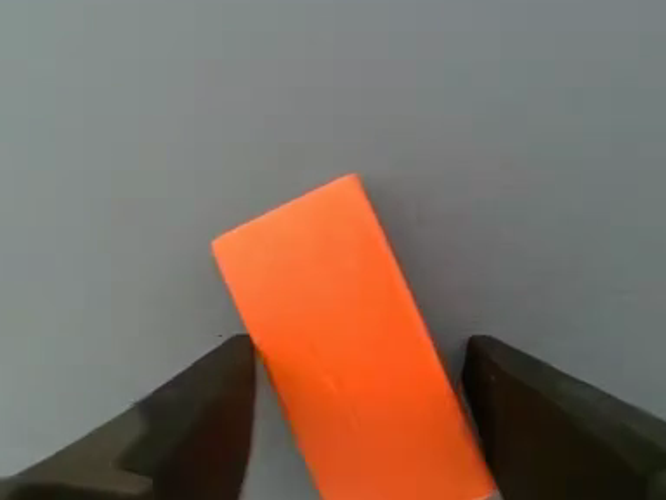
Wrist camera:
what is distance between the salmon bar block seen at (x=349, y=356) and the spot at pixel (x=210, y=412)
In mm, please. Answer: ~28 mm
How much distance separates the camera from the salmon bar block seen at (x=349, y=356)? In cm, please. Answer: About 9.4 cm from the camera.
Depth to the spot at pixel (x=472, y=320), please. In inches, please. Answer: Approximately 4.1 in.
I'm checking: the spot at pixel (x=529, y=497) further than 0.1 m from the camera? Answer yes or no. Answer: no
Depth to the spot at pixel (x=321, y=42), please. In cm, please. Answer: It's 10.8 cm away.
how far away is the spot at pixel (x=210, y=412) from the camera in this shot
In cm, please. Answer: Approximately 7.4 cm.
